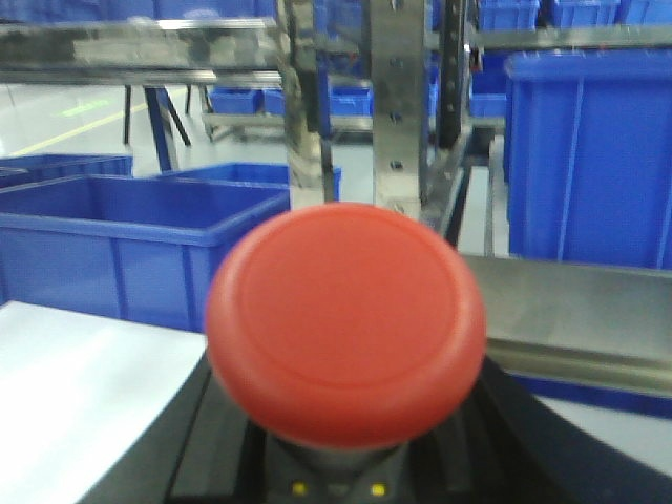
- Say the depth of the spot at (267, 377).
- 6.9 centimetres.
- What's the depth to the red button at (347, 320)?
- 7.5 centimetres.
- Depth estimate for the spot at (473, 320), please.
- 7.5 centimetres.
- Let me check the distance from the spot at (373, 285) to the red button at (347, 320).
- 0.7 centimetres.
- Give me the range from the camera to the spot at (225, 272).
- 8.0 centimetres.
- The spot at (98, 182) is how far from the camera?
- 102.3 centimetres.
- Is the spot at (371, 303) more than 20 centimetres from where the picture was taken? Yes or no?
- No.
- Depth to the spot at (90, 425), please.
- 50.0 centimetres.
